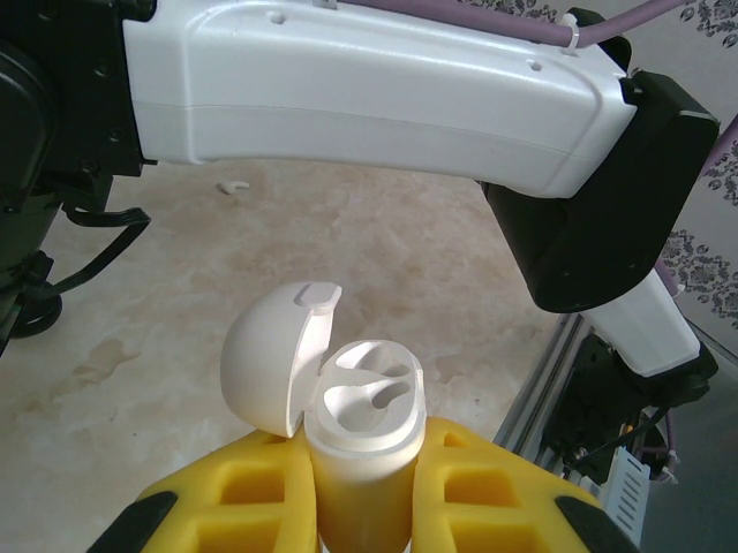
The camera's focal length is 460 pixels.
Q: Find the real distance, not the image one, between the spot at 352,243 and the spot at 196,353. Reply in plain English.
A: I'd say 8.8 inches.
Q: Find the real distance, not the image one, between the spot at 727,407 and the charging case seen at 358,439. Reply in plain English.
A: I'd say 29.4 inches.
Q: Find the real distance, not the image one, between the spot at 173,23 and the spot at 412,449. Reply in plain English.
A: I'd say 5.2 inches.
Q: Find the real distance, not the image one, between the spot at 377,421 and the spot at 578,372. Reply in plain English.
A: I'd say 20.3 inches.
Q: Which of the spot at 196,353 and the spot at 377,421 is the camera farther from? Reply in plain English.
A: The farther one is the spot at 196,353.
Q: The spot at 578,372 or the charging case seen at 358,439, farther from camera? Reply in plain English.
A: The spot at 578,372 sits farther back.
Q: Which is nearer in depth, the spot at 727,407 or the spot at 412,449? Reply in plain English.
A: The nearer one is the spot at 412,449.
